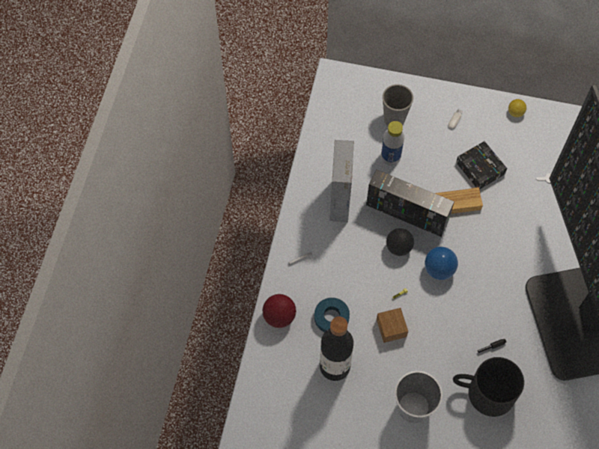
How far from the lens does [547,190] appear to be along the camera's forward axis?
2.136 meters

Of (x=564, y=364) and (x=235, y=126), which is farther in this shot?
(x=235, y=126)

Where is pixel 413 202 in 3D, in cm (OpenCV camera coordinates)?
(22.7, -4.4, 201.9)

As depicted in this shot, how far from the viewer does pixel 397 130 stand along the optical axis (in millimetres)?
2061

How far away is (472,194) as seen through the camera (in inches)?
82.97

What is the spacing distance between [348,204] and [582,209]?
0.454 meters

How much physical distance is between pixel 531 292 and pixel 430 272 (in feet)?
0.686

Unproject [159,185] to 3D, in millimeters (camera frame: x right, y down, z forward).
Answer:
(-281, -78, 2046)

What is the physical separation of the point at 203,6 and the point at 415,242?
0.655m

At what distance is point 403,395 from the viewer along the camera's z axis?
1.933 metres

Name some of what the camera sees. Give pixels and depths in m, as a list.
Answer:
- bottle [336, 350]: 1.817 m
- cup [397, 103]: 2.197 m

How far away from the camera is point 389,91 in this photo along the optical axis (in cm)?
215.8

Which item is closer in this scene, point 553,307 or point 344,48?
point 553,307

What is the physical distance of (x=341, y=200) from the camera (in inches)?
79.41

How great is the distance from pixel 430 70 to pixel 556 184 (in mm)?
596

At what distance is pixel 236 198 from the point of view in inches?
112.69

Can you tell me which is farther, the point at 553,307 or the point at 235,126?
the point at 235,126

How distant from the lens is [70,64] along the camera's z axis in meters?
3.061
